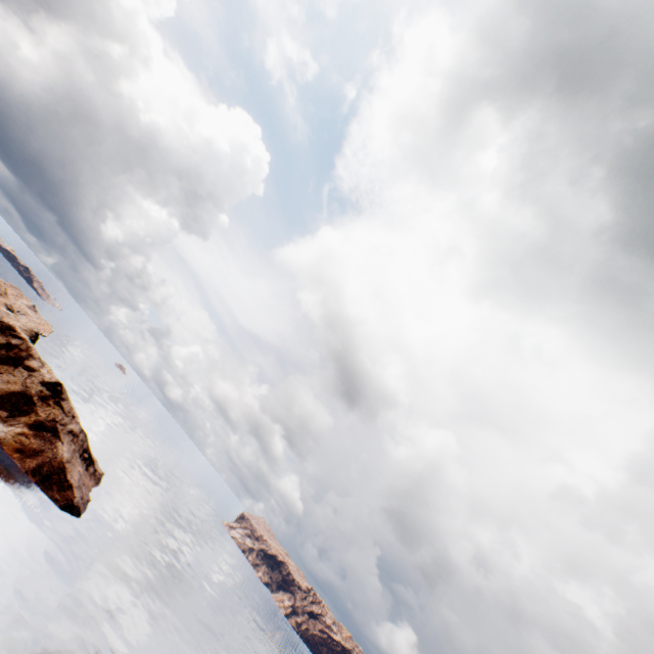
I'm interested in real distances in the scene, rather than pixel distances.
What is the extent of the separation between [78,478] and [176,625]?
1188 inches

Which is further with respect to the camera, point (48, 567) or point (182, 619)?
point (182, 619)

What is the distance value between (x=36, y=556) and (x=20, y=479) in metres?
13.3

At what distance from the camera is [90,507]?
58938mm

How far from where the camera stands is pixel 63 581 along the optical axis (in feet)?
131

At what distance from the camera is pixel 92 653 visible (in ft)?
118

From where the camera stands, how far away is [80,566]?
44.6 metres

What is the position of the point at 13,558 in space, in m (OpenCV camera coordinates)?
(-34.18, 25.26, 35.69)

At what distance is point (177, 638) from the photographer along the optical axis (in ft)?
175

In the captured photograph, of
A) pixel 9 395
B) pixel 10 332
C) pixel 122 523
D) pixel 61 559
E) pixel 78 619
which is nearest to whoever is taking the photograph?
pixel 78 619

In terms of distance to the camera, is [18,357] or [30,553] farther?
[18,357]

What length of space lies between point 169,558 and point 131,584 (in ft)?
80.5

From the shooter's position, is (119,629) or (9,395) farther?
(9,395)

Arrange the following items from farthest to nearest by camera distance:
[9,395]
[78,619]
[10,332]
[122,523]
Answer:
1. [122,523]
2. [10,332]
3. [9,395]
4. [78,619]

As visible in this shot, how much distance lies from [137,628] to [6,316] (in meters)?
54.3

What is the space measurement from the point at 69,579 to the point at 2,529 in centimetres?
1052

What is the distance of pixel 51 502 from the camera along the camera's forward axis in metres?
49.5

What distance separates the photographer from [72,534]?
48.1 m

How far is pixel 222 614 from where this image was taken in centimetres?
7831

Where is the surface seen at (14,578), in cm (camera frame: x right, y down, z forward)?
(-3240, 2614, 3394)

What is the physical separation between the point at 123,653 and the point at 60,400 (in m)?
38.0

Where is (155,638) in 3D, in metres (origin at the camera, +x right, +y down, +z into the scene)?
(-25.21, 45.82, 48.16)

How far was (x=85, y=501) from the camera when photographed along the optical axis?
186 feet
